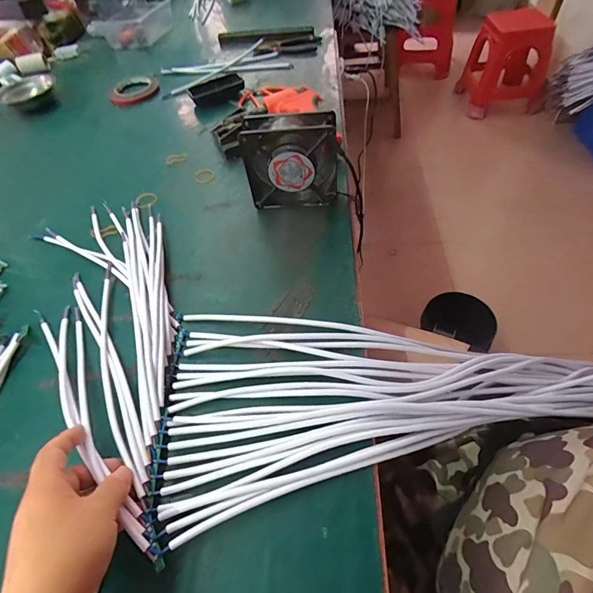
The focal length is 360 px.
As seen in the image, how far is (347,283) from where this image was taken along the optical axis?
0.44 m

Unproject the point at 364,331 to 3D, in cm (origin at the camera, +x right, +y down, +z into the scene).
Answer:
(7.4, 3.8, 39.5)

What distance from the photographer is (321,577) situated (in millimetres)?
280

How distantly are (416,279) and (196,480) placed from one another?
1585 millimetres

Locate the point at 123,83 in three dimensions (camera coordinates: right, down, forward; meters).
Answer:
(-0.395, -0.485, 0.821)

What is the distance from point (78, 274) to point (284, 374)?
0.33 metres

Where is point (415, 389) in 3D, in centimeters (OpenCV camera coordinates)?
(12.1, 9.4, 36.4)

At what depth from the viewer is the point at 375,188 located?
166.5 centimetres

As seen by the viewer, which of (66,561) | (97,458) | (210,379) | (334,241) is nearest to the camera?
(66,561)

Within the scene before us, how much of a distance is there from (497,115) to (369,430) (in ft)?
6.61

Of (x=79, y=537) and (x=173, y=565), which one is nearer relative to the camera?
(x=79, y=537)

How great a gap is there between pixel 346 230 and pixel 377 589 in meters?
0.38

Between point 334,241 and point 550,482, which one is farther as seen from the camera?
point 334,241

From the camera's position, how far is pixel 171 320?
0.42 metres

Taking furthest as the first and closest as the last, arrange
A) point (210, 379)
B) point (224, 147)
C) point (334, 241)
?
point (224, 147), point (334, 241), point (210, 379)

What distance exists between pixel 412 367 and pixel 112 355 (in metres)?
0.33

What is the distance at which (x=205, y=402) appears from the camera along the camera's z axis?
364 mm

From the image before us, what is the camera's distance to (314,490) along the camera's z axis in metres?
0.31

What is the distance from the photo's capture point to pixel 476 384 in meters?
0.39

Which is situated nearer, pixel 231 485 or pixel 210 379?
pixel 231 485

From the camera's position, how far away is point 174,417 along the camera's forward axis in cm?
35.2

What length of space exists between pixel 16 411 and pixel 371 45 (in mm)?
1887

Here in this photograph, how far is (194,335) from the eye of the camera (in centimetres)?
41.2
